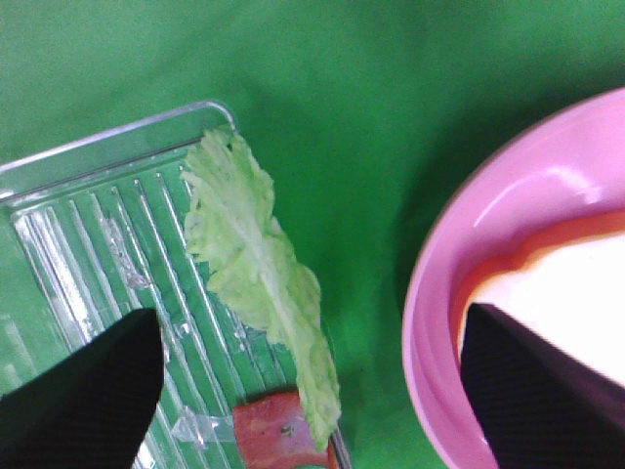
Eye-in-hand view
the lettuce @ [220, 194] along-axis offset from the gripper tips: 2.3 inches.
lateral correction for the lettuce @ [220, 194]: Left.
